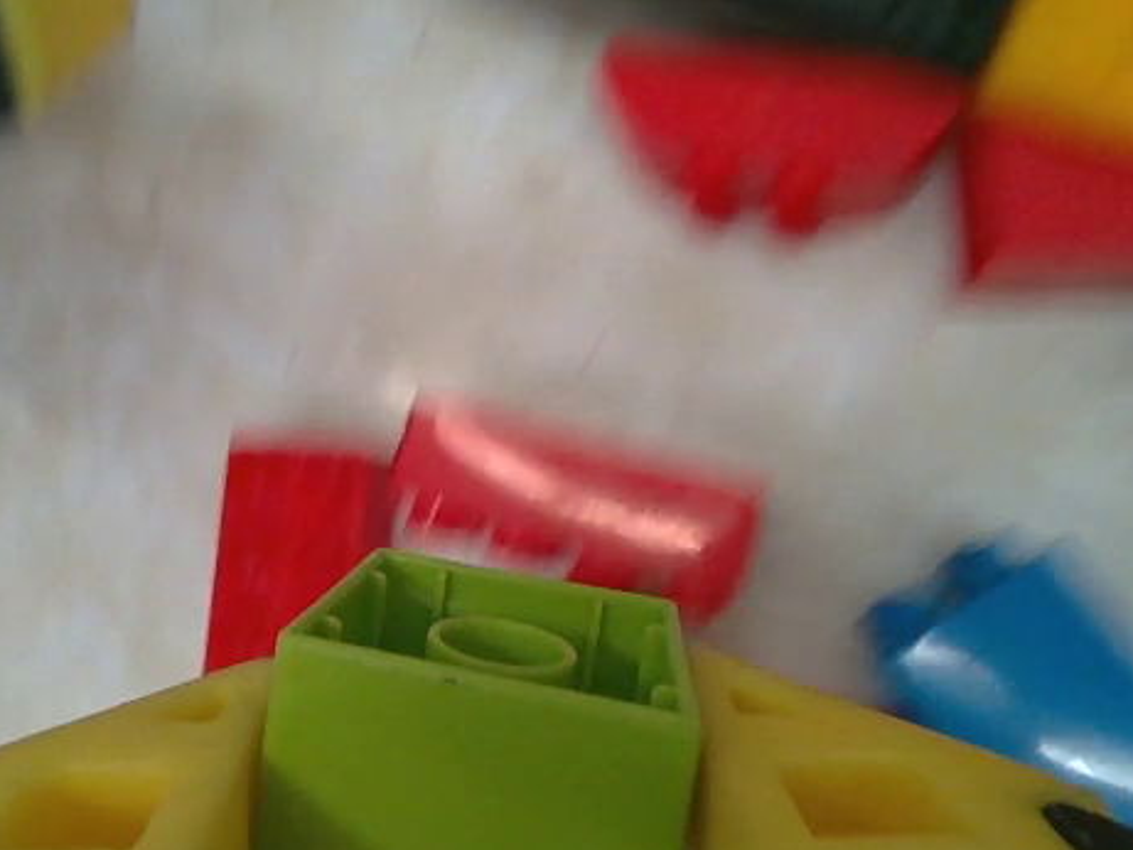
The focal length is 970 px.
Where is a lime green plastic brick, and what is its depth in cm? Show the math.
Position in the image: (482, 735)
Edge pixels: (269, 719), (692, 784)
Apparent span = sqrt((692 - 269)^2 + (784 - 719)^2) = 428 px
Real span: about 3.3 cm
Distance from the camera = focal length * real span / apparent span = 970 * 3.3 / 428 = 7.5 cm
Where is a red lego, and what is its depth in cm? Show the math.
Position in the image: (799, 133)
Edge pixels: (627, 127), (938, 152)
Apparent span = sqrt((938 - 627)^2 + (152 - 127)^2) = 312 px
Real span: about 5.3 cm
Distance from the camera = focal length * real span / apparent span = 970 * 5.3 / 312 = 16.5 cm
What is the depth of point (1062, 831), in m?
0.060
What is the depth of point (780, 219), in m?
0.182
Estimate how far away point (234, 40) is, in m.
0.247
